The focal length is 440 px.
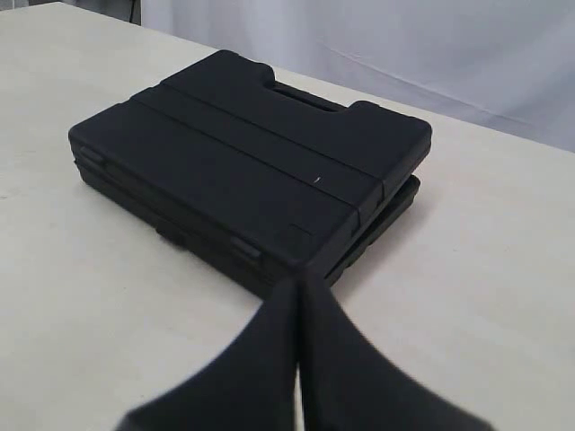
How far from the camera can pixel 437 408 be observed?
60mm

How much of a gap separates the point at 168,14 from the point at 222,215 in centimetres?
101.4

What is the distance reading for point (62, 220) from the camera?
1.288 ft

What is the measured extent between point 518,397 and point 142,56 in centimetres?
69.3

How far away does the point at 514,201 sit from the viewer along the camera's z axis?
0.479m

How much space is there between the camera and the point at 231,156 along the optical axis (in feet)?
1.236

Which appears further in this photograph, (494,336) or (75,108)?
(75,108)

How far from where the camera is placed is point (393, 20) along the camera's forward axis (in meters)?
0.966

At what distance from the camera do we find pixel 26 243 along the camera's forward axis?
36.7cm

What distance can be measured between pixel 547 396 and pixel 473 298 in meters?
0.084

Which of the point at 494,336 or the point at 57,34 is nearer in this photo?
the point at 494,336

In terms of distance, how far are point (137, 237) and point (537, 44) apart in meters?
0.852

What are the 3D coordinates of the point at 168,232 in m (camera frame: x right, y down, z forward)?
(-0.098, 0.029, 0.369)

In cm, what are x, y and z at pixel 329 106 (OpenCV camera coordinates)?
(4.4, -9.3, 45.0)

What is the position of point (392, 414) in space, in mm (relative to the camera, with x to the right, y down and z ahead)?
(14, 28, 57)

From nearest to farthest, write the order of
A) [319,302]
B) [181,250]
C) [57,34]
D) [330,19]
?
[319,302]
[181,250]
[57,34]
[330,19]

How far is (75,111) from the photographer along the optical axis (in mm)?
557

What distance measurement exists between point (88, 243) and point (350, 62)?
83.1cm

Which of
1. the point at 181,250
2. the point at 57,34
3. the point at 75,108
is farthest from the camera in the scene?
the point at 57,34

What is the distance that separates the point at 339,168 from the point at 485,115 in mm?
744

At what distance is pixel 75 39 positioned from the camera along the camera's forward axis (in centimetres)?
77.4

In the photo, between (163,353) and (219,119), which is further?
(219,119)

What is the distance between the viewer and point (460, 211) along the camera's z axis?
45.5cm
